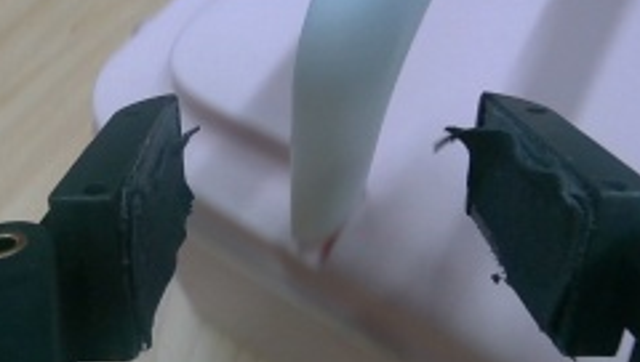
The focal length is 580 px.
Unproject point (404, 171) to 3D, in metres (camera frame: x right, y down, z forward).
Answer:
(0.024, -0.003, 0.169)

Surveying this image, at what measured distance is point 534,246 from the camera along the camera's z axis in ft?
0.303

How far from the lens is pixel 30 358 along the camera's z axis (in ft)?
0.181

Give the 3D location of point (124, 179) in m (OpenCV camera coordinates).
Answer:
(-0.027, 0.000, 0.080)

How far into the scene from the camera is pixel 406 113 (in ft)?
0.590

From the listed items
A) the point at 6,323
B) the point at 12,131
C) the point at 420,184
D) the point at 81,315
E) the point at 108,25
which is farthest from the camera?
the point at 108,25

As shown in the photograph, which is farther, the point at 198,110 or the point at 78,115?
the point at 78,115

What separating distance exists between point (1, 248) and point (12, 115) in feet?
0.947

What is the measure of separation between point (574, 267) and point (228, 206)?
0.108 metres

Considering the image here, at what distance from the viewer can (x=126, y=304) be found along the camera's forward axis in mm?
80

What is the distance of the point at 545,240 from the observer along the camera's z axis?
89mm

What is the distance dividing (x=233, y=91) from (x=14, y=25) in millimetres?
256

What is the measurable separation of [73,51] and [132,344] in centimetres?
31.2

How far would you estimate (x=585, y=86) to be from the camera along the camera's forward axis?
0.187m

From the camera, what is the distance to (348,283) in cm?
15.4

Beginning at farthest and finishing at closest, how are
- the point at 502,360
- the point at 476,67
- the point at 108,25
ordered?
1. the point at 108,25
2. the point at 476,67
3. the point at 502,360

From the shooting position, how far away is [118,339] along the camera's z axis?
0.269 ft

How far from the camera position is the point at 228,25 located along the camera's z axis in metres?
0.194

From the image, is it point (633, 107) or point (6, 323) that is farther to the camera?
point (633, 107)

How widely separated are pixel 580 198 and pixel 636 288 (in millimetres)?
14

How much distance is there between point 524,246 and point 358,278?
64mm

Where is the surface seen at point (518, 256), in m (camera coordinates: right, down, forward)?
(0.033, 0.012, 0.098)

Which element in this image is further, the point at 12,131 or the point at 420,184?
the point at 12,131
